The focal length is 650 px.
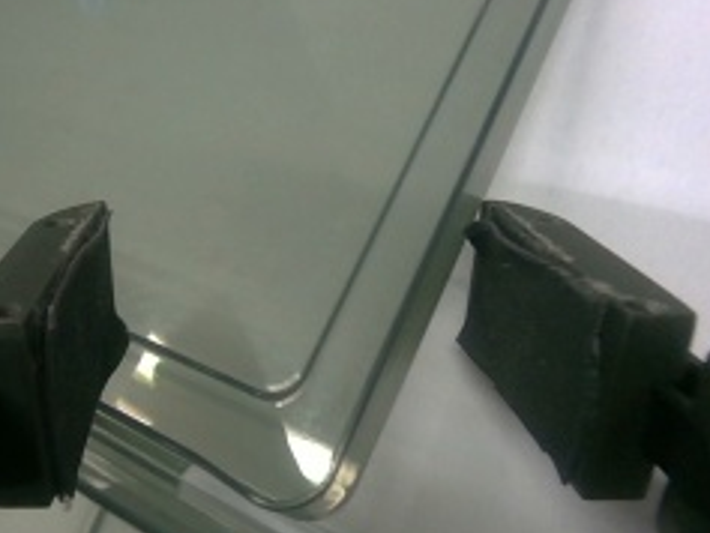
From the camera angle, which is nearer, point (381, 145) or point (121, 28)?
point (381, 145)

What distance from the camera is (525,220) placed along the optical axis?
94 millimetres

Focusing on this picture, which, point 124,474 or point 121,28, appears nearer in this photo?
point 124,474

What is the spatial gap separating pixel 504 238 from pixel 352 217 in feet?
0.136

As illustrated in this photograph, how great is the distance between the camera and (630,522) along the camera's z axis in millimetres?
99

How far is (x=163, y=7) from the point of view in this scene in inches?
6.47

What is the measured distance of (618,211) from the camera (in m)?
0.114

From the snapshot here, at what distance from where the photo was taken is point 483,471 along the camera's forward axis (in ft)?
0.349

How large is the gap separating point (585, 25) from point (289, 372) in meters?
0.084

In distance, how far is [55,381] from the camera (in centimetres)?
7.1

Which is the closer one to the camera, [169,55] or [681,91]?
[681,91]

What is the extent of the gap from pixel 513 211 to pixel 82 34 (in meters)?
0.136

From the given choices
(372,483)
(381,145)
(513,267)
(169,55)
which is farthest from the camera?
(169,55)

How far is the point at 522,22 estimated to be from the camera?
0.429ft

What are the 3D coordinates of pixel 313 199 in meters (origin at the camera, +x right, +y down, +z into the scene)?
(-0.009, -0.013, 0.130)

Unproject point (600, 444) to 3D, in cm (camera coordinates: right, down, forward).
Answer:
(2.7, 2.0, 7.7)

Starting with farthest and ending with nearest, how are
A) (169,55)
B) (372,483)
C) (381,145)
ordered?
1. (169,55)
2. (381,145)
3. (372,483)

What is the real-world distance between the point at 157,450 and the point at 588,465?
68 mm

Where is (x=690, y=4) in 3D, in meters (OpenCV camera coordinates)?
(0.057, -0.045, 0.123)

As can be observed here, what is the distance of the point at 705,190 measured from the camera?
11.2 centimetres

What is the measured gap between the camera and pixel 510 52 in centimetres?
13.0

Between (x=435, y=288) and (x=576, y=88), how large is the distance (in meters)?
0.045

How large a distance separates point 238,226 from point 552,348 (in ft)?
0.236
